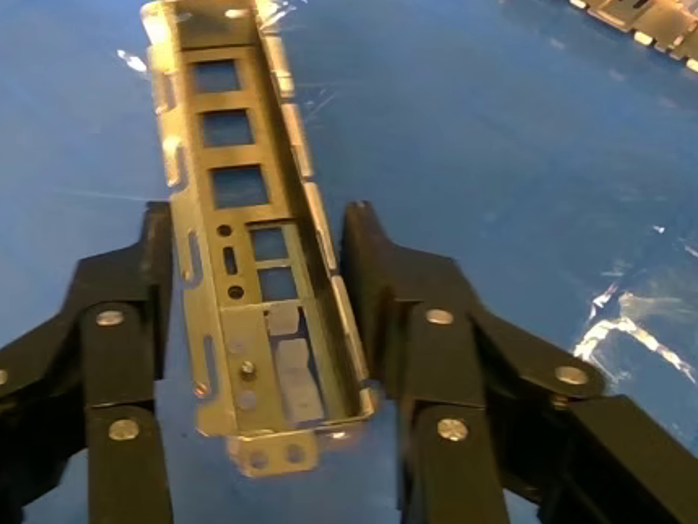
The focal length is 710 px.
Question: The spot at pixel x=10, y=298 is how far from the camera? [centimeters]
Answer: ~16.4 cm.

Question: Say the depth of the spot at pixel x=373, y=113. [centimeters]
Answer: ~21.6 cm.

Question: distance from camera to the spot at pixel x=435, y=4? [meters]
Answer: ~0.246 m.

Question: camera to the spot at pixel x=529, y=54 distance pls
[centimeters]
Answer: ~24.0 cm.

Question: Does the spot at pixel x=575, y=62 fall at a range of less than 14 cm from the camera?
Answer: No.

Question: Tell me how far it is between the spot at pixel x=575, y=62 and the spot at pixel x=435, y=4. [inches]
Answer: ~1.9 in.

